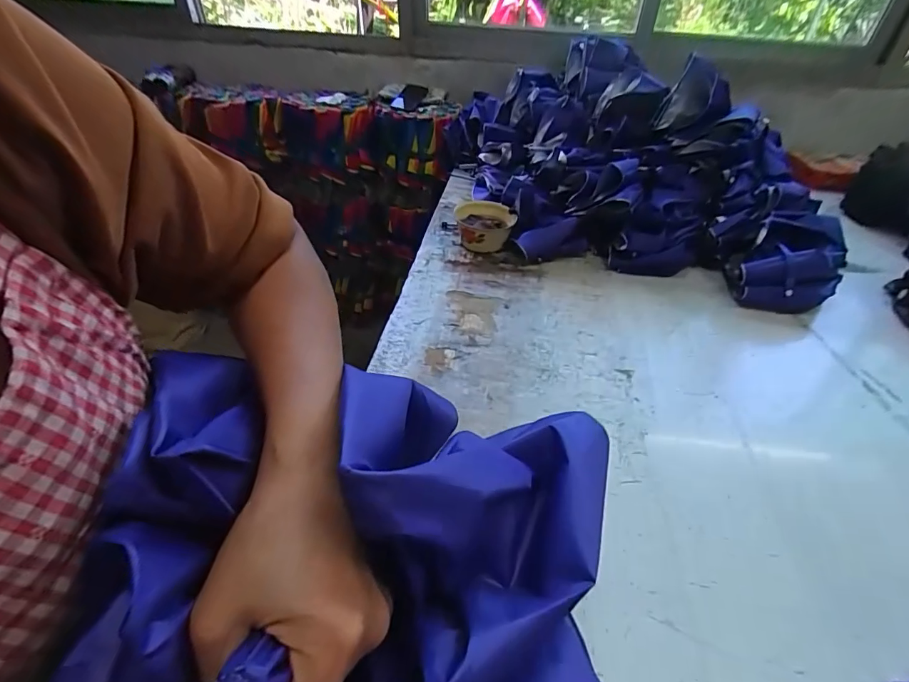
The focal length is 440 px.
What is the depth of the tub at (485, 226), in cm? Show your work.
Edge pixels: (454, 217), (517, 217)
True size ≈ 14.2 cm
Apparent size = 517 − 454 = 63 px
Depth = focal length × true size / apparent size = 440 × 14.2 / 63 = 99.2 cm
